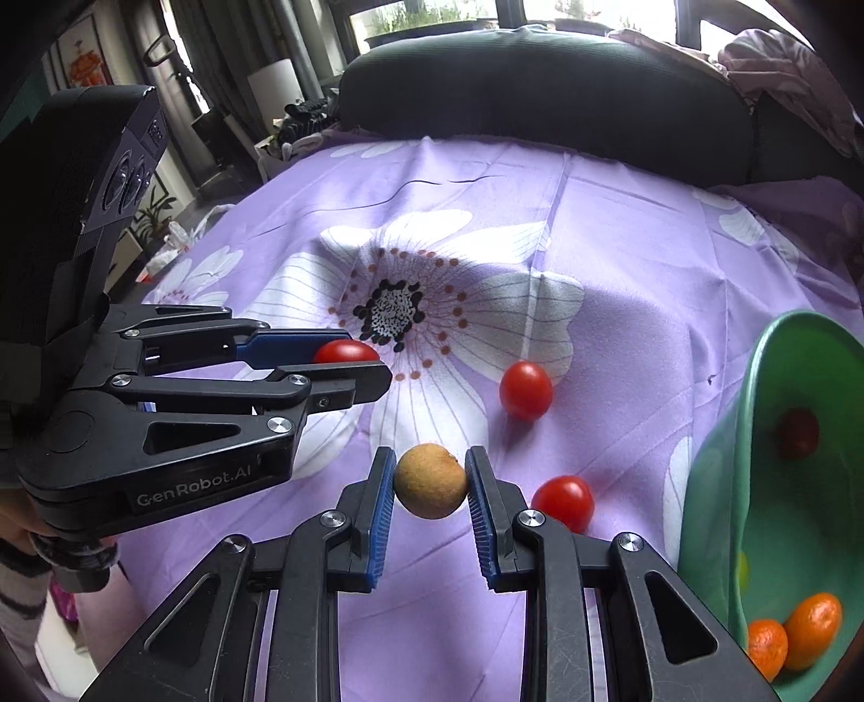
For the small tan round fruit, the width is 2.6 centimetres.
From where the picture was taken, the red cherry tomato at [565, 498] is about 12.2 centimetres away.
Measured point to point, the purple floral cloth at [469, 257] and the red cherry tomato at [565, 498] are 15.3 centimetres apart.
In this image, the depth of the small tan round fruit is roughly 10.4 centimetres.
